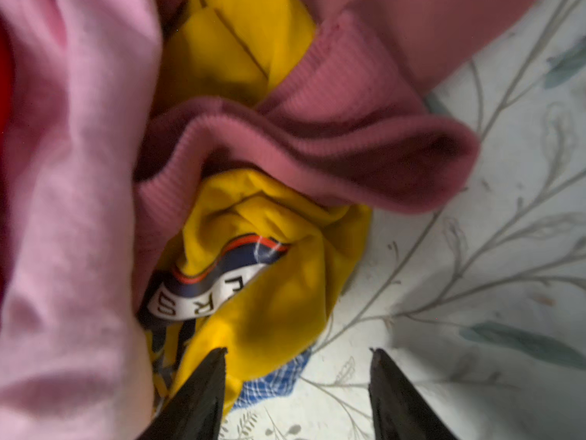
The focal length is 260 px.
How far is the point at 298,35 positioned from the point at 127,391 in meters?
0.12

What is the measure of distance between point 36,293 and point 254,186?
6.7cm

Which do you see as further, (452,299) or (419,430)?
(452,299)

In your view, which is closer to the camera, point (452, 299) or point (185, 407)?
point (185, 407)

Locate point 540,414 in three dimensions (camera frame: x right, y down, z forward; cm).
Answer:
(7.4, 5.4, 7.7)

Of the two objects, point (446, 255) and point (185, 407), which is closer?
point (185, 407)

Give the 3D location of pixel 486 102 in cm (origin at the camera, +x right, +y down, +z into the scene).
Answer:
(5.9, -3.3, 7.7)

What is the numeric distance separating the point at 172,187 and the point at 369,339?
0.306 ft

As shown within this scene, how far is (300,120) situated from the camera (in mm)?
83

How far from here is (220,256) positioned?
3.96 inches

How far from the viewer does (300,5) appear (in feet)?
0.26

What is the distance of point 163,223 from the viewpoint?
8.2 centimetres

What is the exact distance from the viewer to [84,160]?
0.07 meters

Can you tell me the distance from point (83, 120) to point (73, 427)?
85 millimetres

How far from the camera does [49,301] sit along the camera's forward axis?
7.3 cm

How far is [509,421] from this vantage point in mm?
82

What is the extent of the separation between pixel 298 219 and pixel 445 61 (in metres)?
0.06

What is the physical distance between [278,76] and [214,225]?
0.05m

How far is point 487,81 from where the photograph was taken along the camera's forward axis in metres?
0.08

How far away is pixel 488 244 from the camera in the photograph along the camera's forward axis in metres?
0.08

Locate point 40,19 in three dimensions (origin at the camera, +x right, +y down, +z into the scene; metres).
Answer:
(-0.069, -0.052, 0.071)
